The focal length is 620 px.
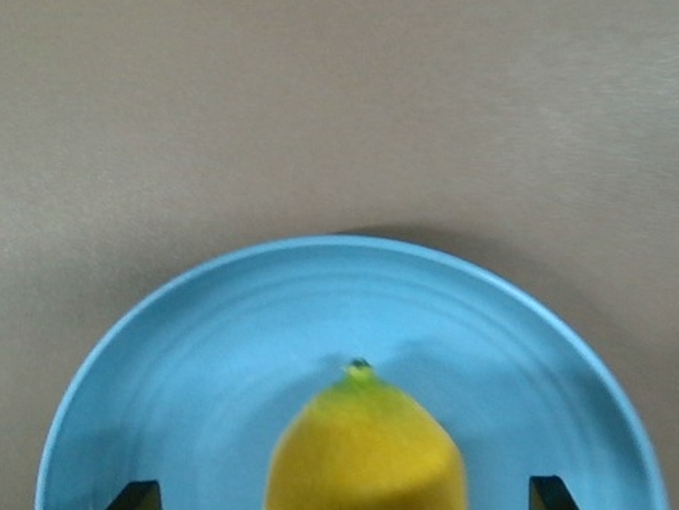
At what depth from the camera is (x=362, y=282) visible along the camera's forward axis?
193 millimetres

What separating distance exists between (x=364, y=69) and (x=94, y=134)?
0.095m

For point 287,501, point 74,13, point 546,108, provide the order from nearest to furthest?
1. point 287,501
2. point 546,108
3. point 74,13

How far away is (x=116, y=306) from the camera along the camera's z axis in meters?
0.223

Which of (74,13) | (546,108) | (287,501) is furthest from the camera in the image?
(74,13)

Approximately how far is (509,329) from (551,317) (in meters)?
0.016

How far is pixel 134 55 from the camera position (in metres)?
0.214

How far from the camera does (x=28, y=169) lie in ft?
0.734

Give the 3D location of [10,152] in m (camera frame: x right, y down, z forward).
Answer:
(-0.114, -0.036, 0.224)

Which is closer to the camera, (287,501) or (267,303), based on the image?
(287,501)

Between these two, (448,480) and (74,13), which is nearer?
(448,480)

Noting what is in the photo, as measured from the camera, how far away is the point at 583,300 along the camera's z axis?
0.199 m

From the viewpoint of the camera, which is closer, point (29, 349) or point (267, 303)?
point (267, 303)

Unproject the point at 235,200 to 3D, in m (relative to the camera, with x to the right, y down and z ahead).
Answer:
(-0.035, -0.018, 0.213)

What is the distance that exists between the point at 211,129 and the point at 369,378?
9.8cm

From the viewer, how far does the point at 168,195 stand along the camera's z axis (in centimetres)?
21.7

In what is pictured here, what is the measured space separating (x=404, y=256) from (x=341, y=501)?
0.071m

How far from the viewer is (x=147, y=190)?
21.8 centimetres

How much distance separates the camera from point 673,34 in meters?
0.187

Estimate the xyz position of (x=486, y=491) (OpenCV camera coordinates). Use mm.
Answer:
(49, 78, 201)

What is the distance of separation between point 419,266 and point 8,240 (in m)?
0.146

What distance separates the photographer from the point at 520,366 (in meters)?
0.189

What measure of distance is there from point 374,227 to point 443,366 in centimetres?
5.1
